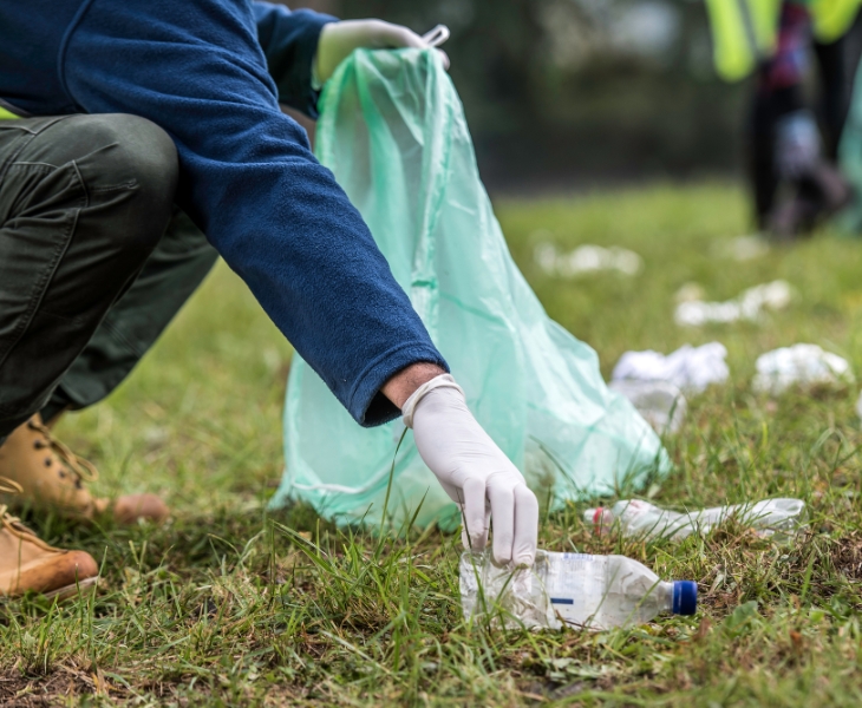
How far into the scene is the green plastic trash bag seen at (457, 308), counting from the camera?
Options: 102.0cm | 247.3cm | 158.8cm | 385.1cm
158.8cm

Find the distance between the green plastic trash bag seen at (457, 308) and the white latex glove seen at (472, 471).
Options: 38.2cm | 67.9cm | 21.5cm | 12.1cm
38.2cm

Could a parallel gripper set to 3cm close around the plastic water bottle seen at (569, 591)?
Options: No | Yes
No

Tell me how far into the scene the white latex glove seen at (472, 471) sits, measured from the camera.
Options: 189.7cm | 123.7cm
123.7cm

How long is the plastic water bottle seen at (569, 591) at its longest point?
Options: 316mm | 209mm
209mm

